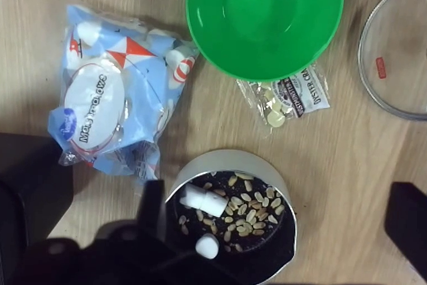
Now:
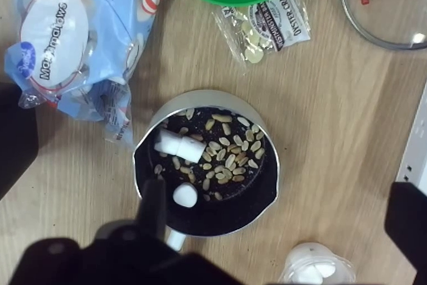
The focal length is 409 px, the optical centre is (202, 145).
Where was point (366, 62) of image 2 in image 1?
[384, 129]
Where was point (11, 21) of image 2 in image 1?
[56, 84]
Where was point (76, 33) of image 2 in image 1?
[113, 104]
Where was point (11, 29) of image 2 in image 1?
[55, 92]
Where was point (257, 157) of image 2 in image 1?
[277, 213]
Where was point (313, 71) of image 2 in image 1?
[332, 135]
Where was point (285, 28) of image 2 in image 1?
[305, 97]
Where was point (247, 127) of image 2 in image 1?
[268, 185]
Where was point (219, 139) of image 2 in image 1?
[241, 195]
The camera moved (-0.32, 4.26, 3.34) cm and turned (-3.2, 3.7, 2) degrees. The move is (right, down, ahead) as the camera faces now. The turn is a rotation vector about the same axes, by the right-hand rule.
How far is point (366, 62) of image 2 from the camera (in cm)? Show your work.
Same point in image 1: (384, 129)
Lens distortion: small
Without the rotation = (384, 129) rotated by (3.2, -3.7, -2) degrees = (353, 101)
Shift in y = 101 - 62 = 39 px
Pixels from centre = 101 - 145 = -44 px
Depth = (focal length · move down - pixels from centre · move ahead) / shift = (409 · 4.26 - (-44) · 3.34) / 39 = (1742.34 - (-146.96)) / 39 = 1889.3 / 39 = 48.4 cm
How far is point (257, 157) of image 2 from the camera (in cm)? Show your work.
Same point in image 1: (277, 213)
Lens distortion: small
Without the rotation = (277, 213) rotated by (3.2, -3.7, -2) degrees = (251, 187)
Shift in y = 187 - 157 = 30 px
Pixels from centre = 187 - 145 = 42 px
Depth = (focal length · move down - pixels from centre · move ahead) / shift = (409 · 4.26 - 42 · 3.34) / 30 = (1742.34 - 140.28) / 30 = 1602.06 / 30 = 53.4 cm
